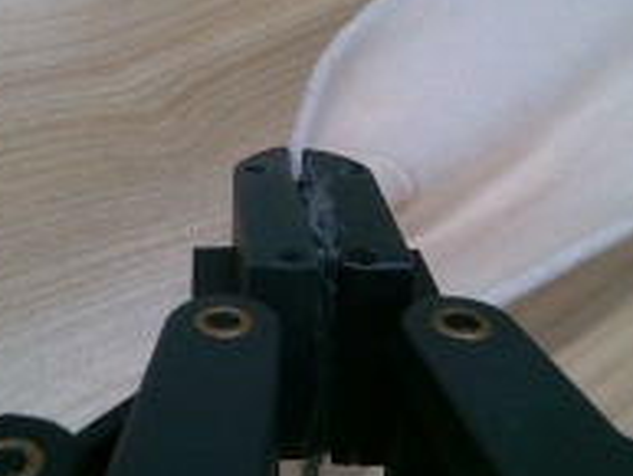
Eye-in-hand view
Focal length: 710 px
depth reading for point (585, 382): 6 inches
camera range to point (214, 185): 6 inches
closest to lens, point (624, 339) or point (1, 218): Point (1, 218)
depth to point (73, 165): 6 inches
